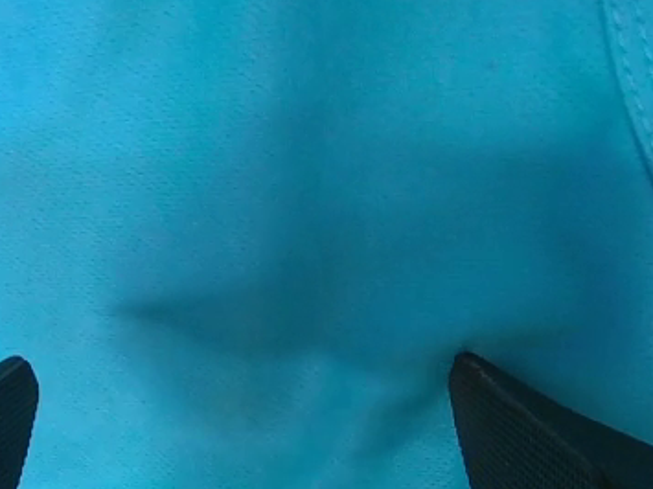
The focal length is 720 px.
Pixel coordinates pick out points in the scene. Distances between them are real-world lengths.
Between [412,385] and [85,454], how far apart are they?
8.5cm

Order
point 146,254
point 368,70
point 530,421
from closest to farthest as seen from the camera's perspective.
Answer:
1. point 530,421
2. point 368,70
3. point 146,254

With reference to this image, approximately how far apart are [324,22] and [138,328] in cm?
7.7

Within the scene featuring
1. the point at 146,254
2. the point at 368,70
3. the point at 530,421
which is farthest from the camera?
the point at 146,254

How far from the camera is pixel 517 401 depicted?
4.64 inches

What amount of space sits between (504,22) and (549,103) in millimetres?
15

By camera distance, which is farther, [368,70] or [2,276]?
[2,276]

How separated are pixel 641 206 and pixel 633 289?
0.016 meters

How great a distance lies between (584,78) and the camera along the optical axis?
4.87 inches

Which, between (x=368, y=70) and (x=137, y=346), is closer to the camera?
(x=368, y=70)

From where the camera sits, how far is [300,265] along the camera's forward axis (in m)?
0.145

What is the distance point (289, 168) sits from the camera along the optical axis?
0.138 meters

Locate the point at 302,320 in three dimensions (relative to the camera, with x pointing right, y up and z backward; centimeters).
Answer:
(-0.5, -1.6, -15.0)

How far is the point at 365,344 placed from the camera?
14.9cm

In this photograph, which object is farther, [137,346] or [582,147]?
[137,346]

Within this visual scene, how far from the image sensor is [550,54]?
123mm

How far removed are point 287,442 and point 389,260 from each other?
0.166ft

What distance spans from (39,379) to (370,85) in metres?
0.105

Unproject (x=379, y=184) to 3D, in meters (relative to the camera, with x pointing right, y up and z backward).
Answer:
(0.010, 0.011, -0.136)

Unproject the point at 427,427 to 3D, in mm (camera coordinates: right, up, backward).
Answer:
(21, -39, -153)

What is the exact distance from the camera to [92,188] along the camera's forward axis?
5.81 inches

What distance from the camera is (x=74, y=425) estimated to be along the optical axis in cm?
17.2

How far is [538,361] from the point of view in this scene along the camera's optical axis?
0.143 meters
